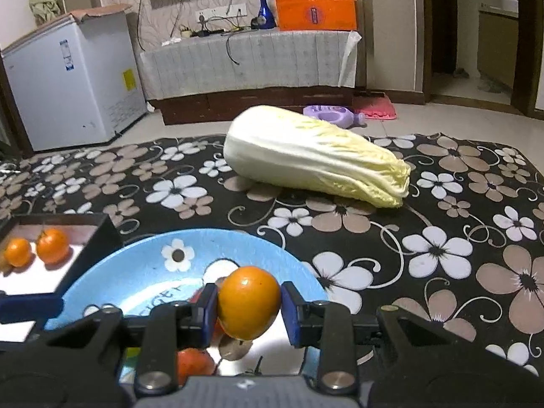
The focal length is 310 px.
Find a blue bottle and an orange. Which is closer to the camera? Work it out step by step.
Blue bottle: at (266, 21), depth ≈ 160.1 cm
Orange: at (250, 293), depth ≈ 13.0 cm
Depths: 13.0 < 160.1
Closer: orange
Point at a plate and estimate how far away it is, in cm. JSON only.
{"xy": [161, 269], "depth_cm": 25.4}
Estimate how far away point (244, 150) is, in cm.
32.4
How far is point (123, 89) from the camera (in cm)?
189.3
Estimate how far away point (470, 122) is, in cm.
153.1
